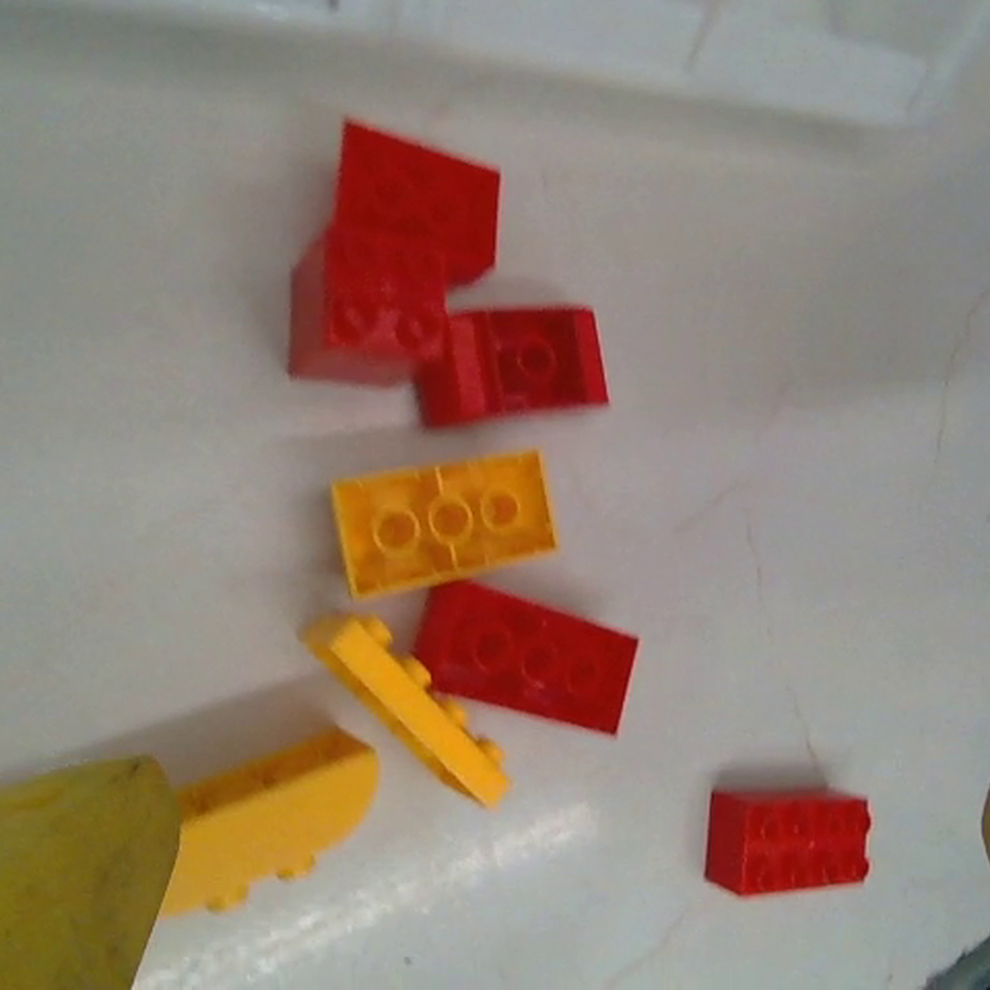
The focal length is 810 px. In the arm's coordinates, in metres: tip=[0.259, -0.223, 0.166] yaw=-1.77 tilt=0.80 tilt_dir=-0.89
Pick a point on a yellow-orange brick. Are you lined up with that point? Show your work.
Yellow-orange brick: pixel (446, 522)
Spot straight below the gripper: (274, 687)
Gap right in the picture: about 0.041 m
Gap up in the picture: about 0.045 m
Picture right, in the arm's axes = (cos(yaw), sin(yaw)) = (cos(-1.77), sin(-1.77)) = (-0.198, -0.980)
Picture up, in the arm's axes = (-sin(yaw), cos(yaw)) = (0.980, -0.198)
Move = gap right * picture right + gap up * picture up = 0.041 * (-0.198, -0.980) + 0.045 * (0.980, -0.198) = (0.036, -0.049) m
Goal = tip + move = (0.259, -0.223) + (0.036, -0.049) = (0.295, -0.272) m
Distance to move = sqrt(0.036^2 + (-0.049)^2) = 0.061 m
Lined up (within 0.02 m)? 0.061 >= 0.02, so no
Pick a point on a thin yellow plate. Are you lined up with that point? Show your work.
Thin yellow plate: pixel (405, 712)
Spot straight below the gripper: (274, 687)
Gap right in the picture: about 0.026 m
Gap up in the picture: about -0.005 m
Picture right, in the arm's axes = (cos(yaw), sin(yaw)) = (cos(-1.77), sin(-1.77)) = (-0.198, -0.980)
Picture up, in the arm's axes = (-sin(yaw), cos(yaw)) = (0.980, -0.198)
Move = gap right * picture right + gap up * picture up = 0.026 * (-0.198, -0.980) + (-0.005) * (0.980, -0.198) = (-0.010, -0.024) m
Goal = tip + move = (0.259, -0.223) + (-0.010, -0.024) = (0.249, -0.247) m
Distance to move = sqrt((-0.010)^2 + (-0.024)^2) = 0.026 m
Lined up (within 0.02 m)? 0.026 >= 0.02, so no
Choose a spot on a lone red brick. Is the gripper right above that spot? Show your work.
Lone red brick: pixel (788, 844)
Spot straight below the gripper: (274, 687)
Gap right in the picture: about 0.174 m
Gap up in the picture: about -0.064 m
Picture right, in the arm's axes = (cos(yaw), sin(yaw)) = (cos(-1.77), sin(-1.77)) = (-0.198, -0.980)
Picture up, in the arm's axes = (-sin(yaw), cos(yaw)) = (0.980, -0.198)
Move = gap right * picture right + gap up * picture up = 0.174 * (-0.198, -0.980) + (-0.064) * (0.980, -0.198) = (-0.097, -0.158) m
Goal = tip + move = (0.259, -0.223) + (-0.097, -0.158) = (0.162, -0.381) m
Distance to move = sqrt((-0.097)^2 + (-0.158)^2) = 0.185 m
Lined up (within 0.02 m)? 0.185 >= 0.02, so no
